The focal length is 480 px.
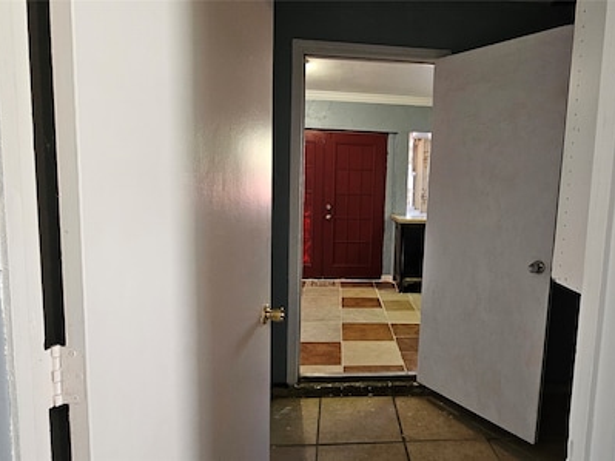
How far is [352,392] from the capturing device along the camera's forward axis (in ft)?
8.99

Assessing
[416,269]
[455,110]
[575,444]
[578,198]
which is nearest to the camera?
[575,444]

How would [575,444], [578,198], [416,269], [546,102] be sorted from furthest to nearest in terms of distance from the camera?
[416,269], [546,102], [578,198], [575,444]

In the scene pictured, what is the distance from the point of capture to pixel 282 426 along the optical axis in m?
2.45

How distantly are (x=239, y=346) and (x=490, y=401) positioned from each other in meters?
1.60

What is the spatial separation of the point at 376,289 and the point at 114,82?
15.5ft

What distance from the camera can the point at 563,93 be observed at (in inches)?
72.1

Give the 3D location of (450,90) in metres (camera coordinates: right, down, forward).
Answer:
(0.72, -0.71, 2.36)

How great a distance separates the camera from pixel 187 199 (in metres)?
0.83

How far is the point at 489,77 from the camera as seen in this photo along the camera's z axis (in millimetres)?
2144

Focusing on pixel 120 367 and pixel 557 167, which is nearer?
pixel 120 367

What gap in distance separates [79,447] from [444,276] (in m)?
2.07

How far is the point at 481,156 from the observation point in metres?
2.21

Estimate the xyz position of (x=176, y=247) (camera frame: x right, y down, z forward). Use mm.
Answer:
(-205, 27, 813)

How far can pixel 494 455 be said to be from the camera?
212 centimetres

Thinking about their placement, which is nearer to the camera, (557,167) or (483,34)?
(557,167)

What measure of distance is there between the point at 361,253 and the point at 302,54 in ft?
10.9

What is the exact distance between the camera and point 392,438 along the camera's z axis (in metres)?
2.29

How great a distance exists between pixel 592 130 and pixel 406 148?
15.1ft

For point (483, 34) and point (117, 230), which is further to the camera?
point (483, 34)

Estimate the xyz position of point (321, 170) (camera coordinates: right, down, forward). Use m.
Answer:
(0.17, -0.66, 5.38)

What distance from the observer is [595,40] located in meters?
0.88

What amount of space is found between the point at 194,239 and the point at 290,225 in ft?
6.00
